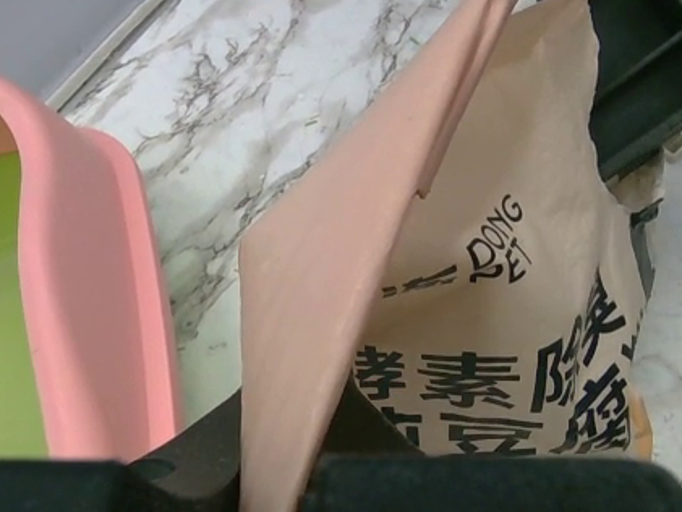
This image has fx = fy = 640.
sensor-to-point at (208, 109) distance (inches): 19.9
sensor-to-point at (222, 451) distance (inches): 3.2
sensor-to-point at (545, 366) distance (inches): 5.9
